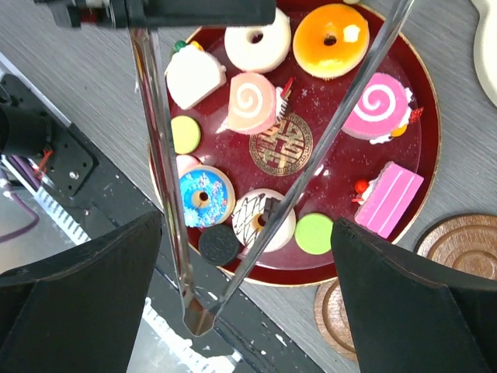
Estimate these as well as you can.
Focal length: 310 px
Input: Interpolating halfway from the orange donut at (x=331, y=35) toward the blue donut at (x=203, y=179), is the new point to the right or left of where you started?
Output: Left.
Input: Would a hand coming straight in from the right edge of the frame pass the orange donut at (x=331, y=35)'s horizontal position before reaching the blue donut at (x=203, y=179)'s?
Output: Yes.
Input: If this photo were mirrored left to right, would the coaster at (x=330, y=315) end up on the left half?
Output: Yes.
